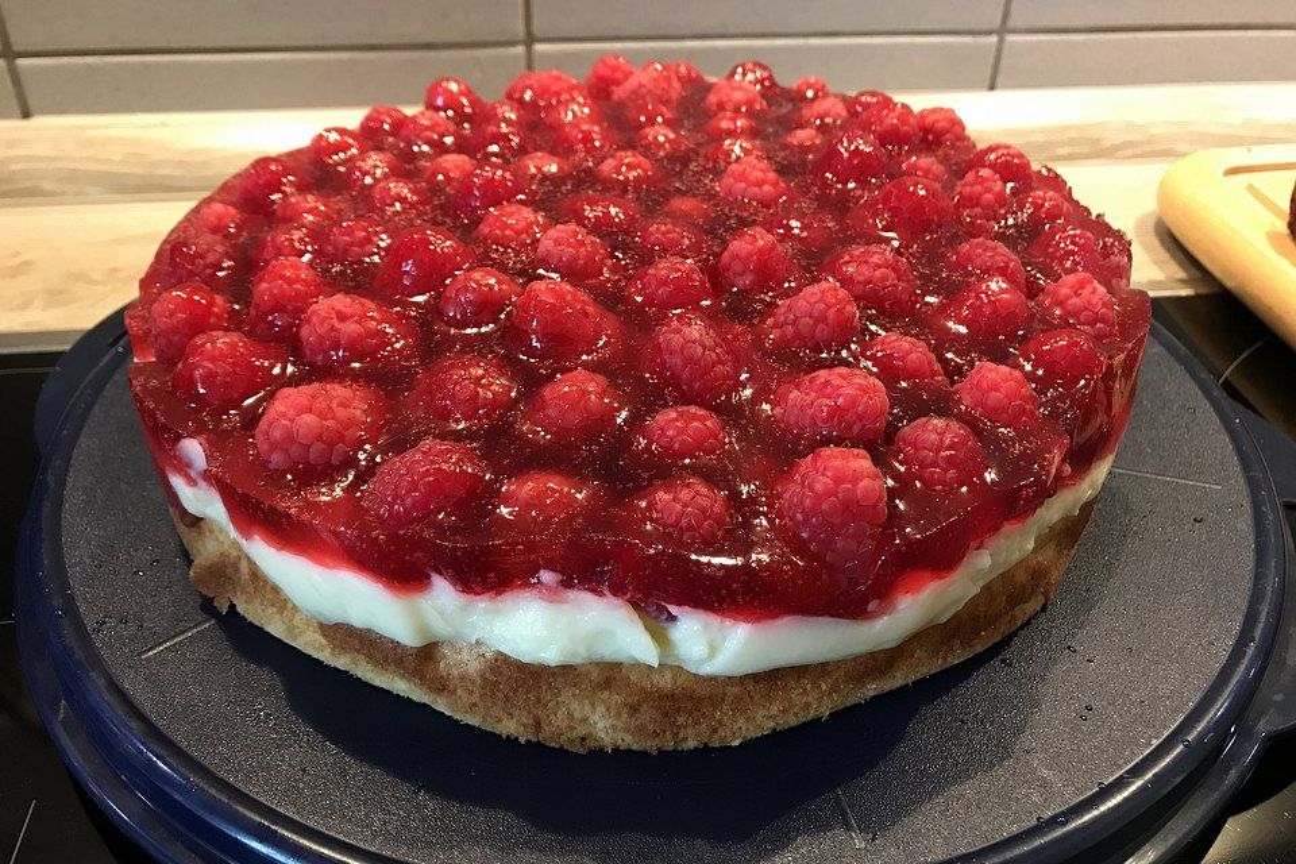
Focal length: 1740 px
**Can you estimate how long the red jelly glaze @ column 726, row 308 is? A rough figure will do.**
11 in or so.

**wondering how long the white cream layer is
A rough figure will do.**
Roughly 9 in at its longest.

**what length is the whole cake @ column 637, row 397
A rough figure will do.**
Looks like 10 in.

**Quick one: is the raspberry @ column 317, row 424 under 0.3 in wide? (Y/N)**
N

